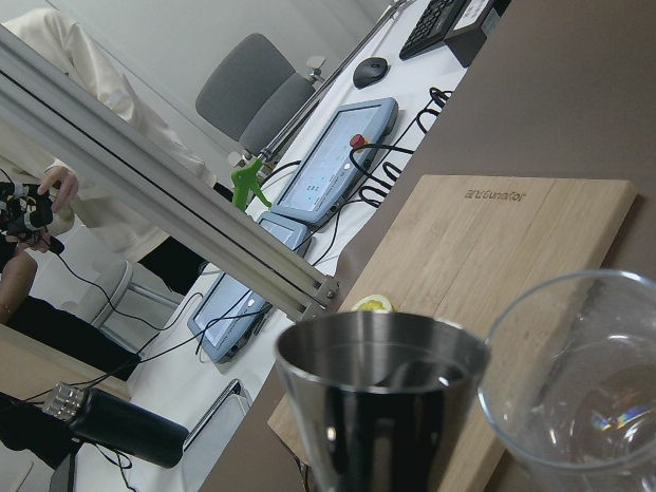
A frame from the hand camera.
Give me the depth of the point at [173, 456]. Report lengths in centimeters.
Looks like 81.6 cm.

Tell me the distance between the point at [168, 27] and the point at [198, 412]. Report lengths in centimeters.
About 199.8 cm apart.

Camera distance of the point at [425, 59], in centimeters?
Maybe 103.7 cm.

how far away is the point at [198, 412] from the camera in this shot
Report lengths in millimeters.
About 869 mm from the camera.

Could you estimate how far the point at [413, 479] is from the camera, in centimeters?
The depth is 16.6 cm.

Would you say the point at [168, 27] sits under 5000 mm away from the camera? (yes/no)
yes

